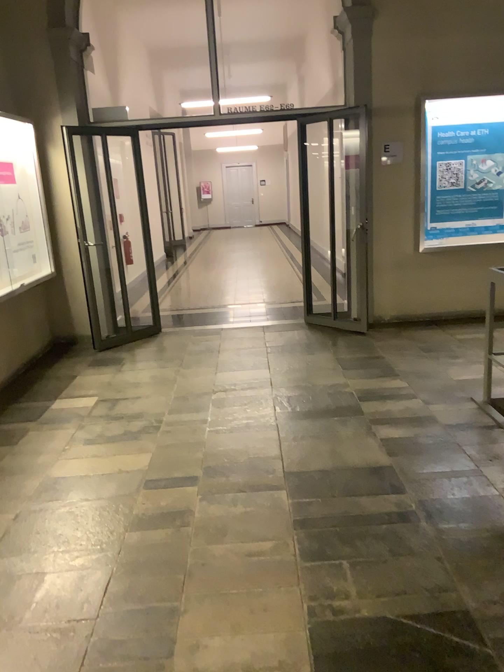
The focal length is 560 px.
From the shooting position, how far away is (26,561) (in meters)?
2.41

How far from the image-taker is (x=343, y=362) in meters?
4.73

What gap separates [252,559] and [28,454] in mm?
1767

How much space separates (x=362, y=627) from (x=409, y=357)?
3.10m

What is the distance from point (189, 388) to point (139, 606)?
235 cm

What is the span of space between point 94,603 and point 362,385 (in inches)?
102

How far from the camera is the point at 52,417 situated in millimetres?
3979

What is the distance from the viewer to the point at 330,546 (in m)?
2.37

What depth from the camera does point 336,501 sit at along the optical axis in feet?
8.86

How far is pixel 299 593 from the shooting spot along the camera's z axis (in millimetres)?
2109

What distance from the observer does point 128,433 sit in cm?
363

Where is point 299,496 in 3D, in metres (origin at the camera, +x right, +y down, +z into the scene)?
(0.24, 0.83, 2.77)

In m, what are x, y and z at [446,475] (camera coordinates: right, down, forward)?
(1.00, 0.75, 2.86)

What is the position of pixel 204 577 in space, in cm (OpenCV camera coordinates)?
(-18, 99, 222)

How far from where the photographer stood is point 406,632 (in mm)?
1890

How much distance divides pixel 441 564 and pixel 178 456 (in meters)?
1.59

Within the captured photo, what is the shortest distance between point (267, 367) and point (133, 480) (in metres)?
1.92

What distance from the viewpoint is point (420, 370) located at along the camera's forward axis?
445 centimetres
